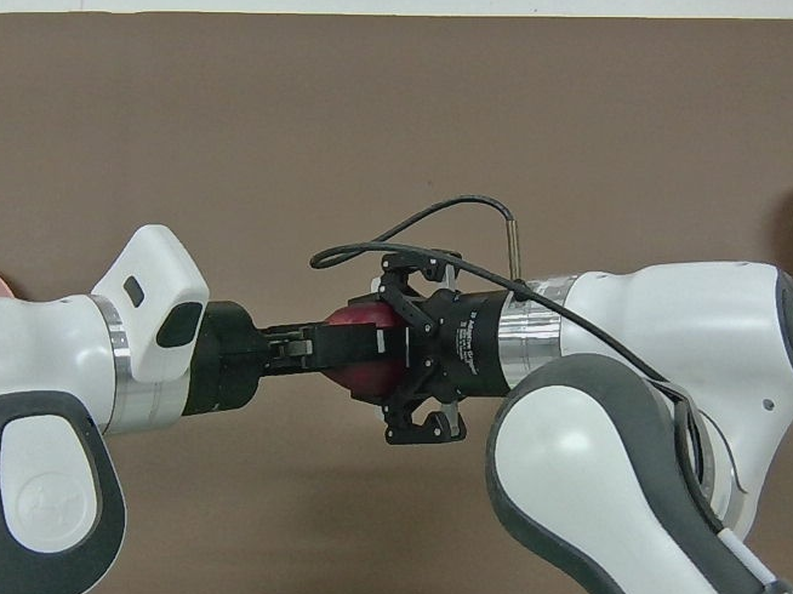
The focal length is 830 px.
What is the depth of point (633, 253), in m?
0.895
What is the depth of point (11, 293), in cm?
86.4
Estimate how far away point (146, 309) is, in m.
0.485
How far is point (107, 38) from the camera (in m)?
0.922
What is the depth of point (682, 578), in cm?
35.4
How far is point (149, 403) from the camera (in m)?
0.502
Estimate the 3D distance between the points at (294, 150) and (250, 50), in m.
0.129
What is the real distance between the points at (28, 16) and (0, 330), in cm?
63.1
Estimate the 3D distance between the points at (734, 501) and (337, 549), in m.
0.496
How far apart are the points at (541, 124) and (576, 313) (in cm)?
47.8
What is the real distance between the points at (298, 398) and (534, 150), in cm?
37.1
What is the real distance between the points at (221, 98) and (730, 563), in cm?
76.3
